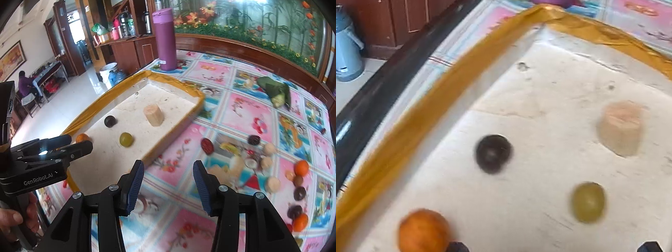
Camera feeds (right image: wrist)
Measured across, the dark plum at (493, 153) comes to 2.5 cm.
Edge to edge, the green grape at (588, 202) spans 2.4 cm.
